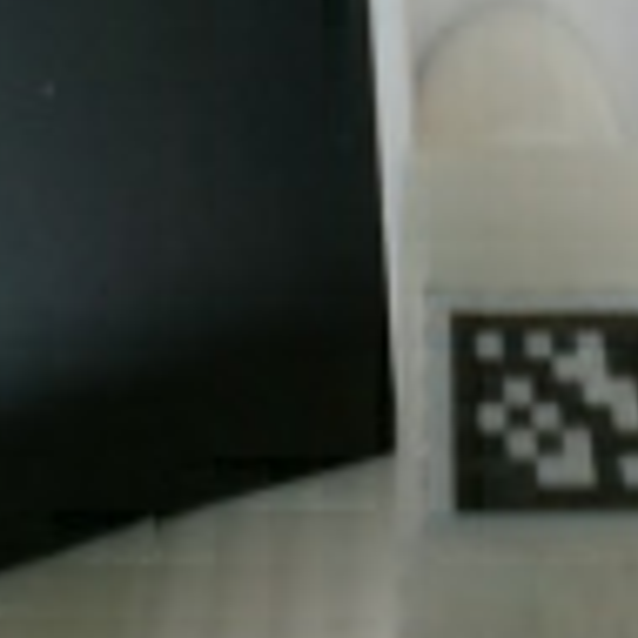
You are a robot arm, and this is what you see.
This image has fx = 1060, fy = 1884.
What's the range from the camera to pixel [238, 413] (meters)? Close to 0.174 m.
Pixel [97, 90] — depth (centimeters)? Around 16.1 cm.
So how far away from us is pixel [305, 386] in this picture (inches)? Close to 6.8 in.
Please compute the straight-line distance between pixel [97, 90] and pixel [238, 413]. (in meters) Just about 0.036 m.
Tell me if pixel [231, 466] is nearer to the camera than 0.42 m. Yes.
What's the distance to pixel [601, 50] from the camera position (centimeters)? It's roughly 14.9 cm from the lens.
